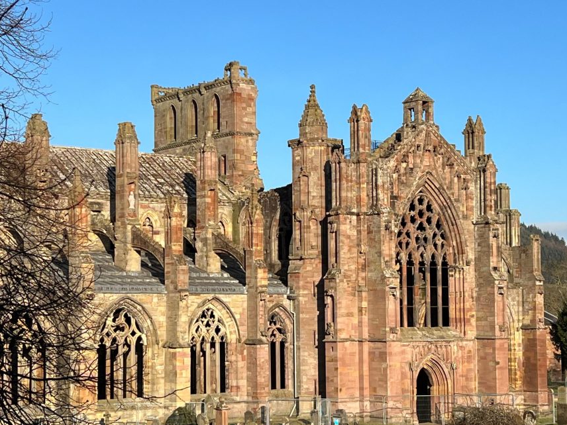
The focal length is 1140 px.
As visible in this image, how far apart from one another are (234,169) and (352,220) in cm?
1232

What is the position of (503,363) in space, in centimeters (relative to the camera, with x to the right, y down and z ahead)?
(1063, 731, 5486)

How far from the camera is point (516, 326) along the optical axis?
2306 inches

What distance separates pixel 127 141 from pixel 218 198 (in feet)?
20.8

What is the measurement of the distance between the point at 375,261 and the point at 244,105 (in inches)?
616

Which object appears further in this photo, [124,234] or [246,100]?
[246,100]

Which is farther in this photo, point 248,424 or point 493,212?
point 493,212

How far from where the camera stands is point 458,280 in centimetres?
5529

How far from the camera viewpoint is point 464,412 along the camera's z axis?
31.4 metres

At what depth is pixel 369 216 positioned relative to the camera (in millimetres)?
51835

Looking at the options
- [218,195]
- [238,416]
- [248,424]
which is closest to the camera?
[248,424]

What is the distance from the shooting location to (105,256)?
50544 millimetres

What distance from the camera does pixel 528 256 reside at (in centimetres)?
5885

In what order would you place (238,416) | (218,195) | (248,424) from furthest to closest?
(218,195), (238,416), (248,424)

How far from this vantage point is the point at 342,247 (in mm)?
51493

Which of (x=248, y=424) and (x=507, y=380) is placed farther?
(x=507, y=380)

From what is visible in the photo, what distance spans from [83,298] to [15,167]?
8.75 ft

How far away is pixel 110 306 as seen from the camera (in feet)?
151

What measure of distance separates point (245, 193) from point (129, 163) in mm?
10551

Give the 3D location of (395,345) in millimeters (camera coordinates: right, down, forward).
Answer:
(4991, 5969, 50867)

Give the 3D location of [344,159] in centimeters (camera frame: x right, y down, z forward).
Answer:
(275, -239, 5175)

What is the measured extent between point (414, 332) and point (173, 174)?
15.5m

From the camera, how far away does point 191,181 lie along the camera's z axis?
5976cm
